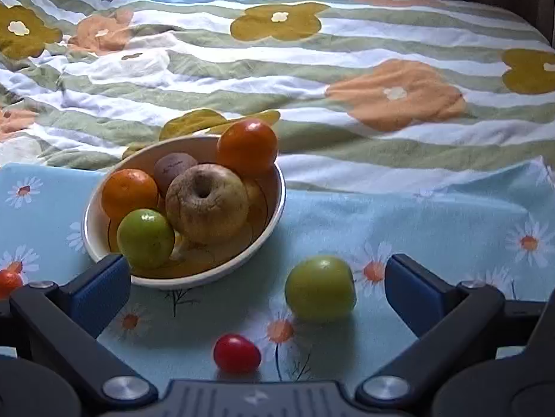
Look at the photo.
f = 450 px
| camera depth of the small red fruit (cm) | 30.0 |
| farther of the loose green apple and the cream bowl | cream bowl |
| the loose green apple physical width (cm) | 5.4 |
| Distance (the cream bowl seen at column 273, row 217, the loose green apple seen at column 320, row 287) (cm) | 8.9 |
